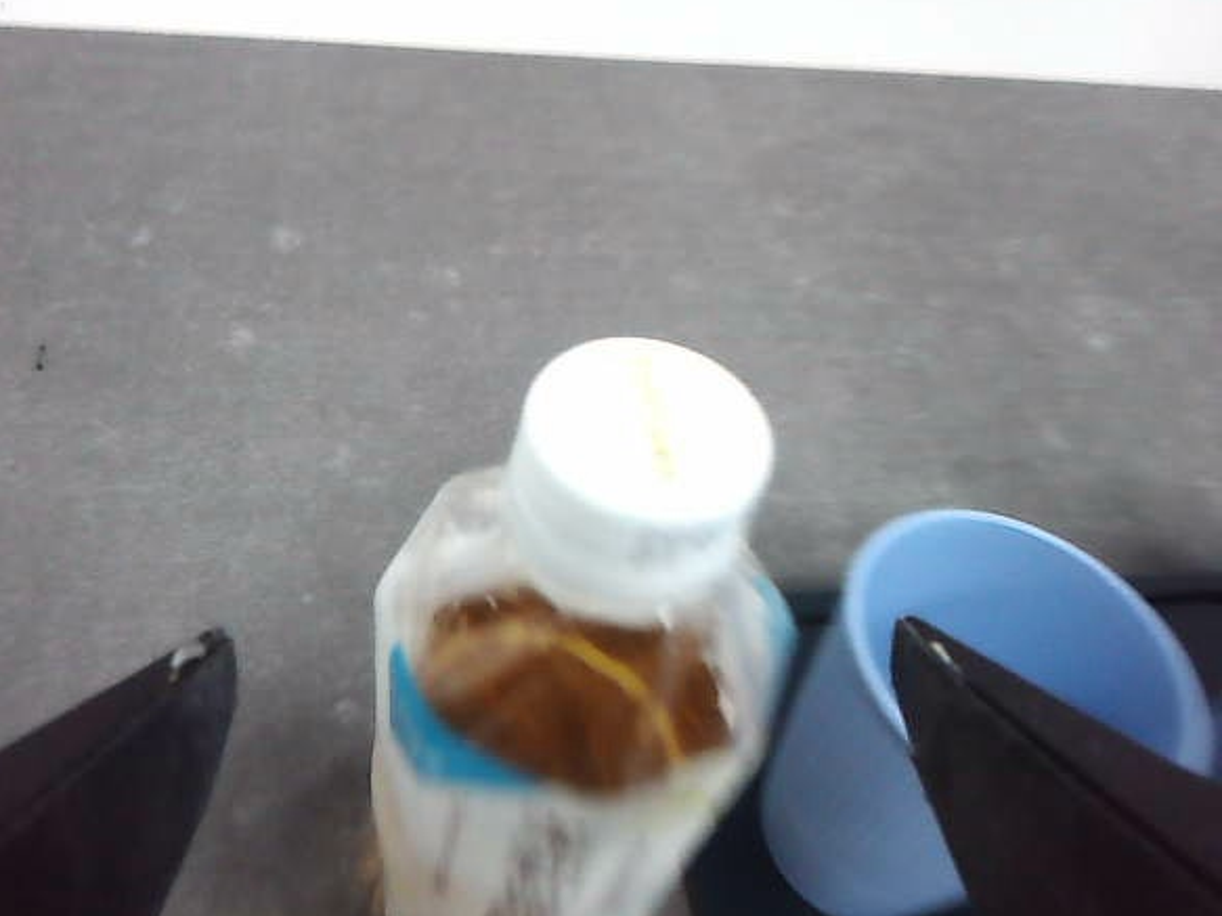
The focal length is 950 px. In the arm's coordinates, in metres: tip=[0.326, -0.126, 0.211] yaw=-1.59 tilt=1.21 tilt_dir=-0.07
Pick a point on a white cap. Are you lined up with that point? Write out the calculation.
White cap: at (642, 449)
Where the gripper would land if lowered vertically: (570, 667)
Error right in the picture ≈ 0.005 m
Error up in the picture ≈ 0.011 m
Picture right, in the arm's axes = (cos(yaw), sin(yaw)) = (cos(-1.59), sin(-1.59)) = (-0.019, -1.000)
Picture up, in the arm's axes = (-sin(yaw), cos(yaw)) = (1.000, -0.019)
Move = error right · picture right + error up · picture up = 0.005 · (-0.019, -1.000) + 0.011 · (1.000, -0.019) = (0.011, -0.005) m
Target = tip + move = (0.326, -0.126) + (0.011, -0.005) = (0.337, -0.131) m
Length of the move = √(0.011² + (-0.005)²) = 0.012 m
Lined up (within 0.02 m)? 0.012 < 0.02, so yes
